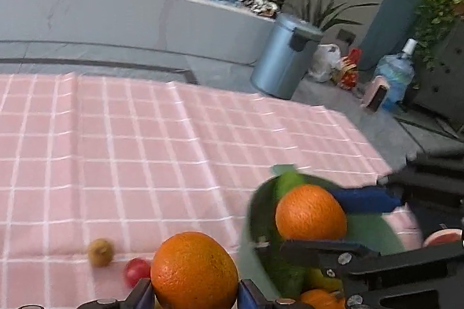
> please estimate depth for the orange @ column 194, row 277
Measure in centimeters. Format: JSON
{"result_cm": 13.9}
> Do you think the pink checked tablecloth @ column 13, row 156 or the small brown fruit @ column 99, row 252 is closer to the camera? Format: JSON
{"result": "small brown fruit"}
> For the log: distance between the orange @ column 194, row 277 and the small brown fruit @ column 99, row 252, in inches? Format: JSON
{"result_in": 6.6}
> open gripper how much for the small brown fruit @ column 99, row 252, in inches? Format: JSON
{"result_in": 1.0}
